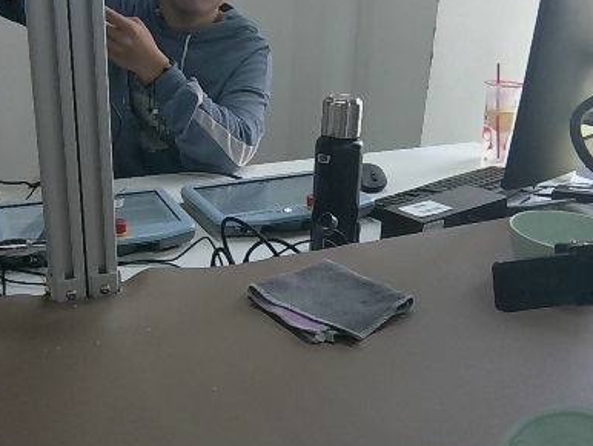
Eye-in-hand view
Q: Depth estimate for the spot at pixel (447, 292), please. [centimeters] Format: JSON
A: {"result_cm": 76.3}
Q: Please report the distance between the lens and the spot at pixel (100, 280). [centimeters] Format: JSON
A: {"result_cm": 69.2}
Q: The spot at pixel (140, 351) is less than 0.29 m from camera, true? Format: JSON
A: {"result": false}
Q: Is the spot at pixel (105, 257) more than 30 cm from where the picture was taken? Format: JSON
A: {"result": true}
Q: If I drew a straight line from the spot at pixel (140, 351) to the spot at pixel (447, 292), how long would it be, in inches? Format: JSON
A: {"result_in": 13.2}
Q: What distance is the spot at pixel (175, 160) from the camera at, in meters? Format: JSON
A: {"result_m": 1.480}
